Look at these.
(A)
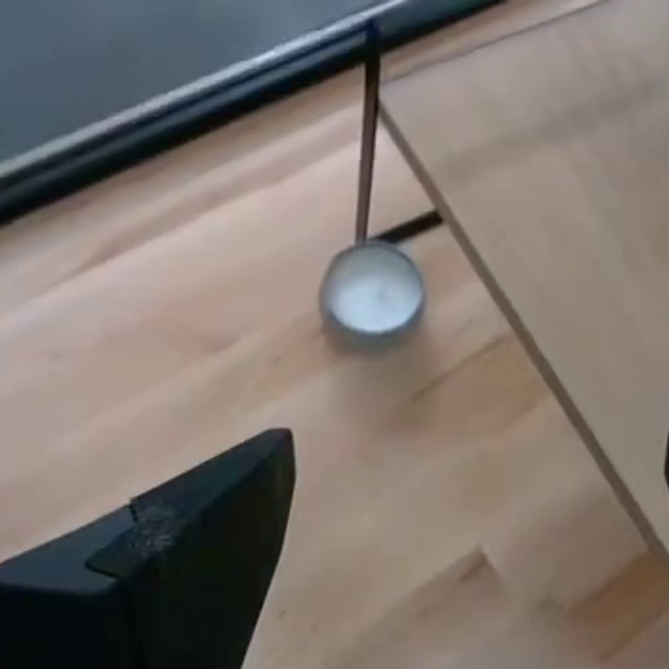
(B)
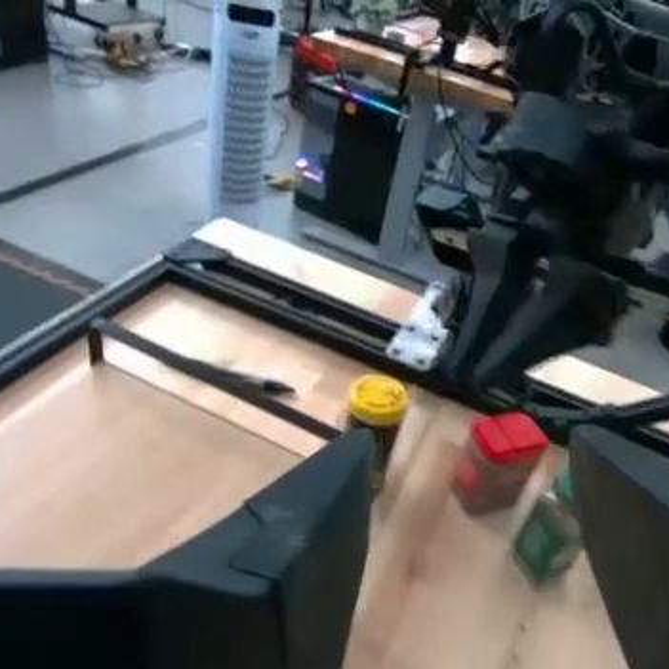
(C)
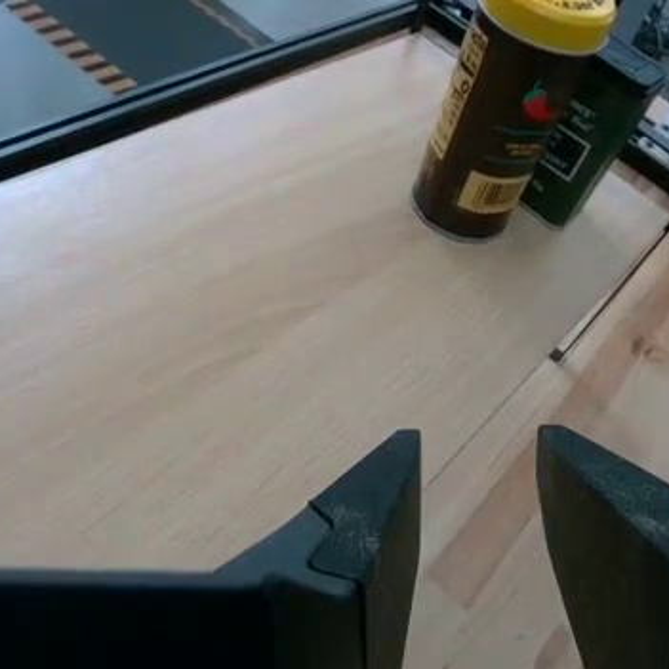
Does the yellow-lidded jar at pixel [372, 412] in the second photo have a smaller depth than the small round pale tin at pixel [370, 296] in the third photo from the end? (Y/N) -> N
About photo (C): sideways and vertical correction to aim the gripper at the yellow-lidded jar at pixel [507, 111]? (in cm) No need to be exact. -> right by 2 / up by 6
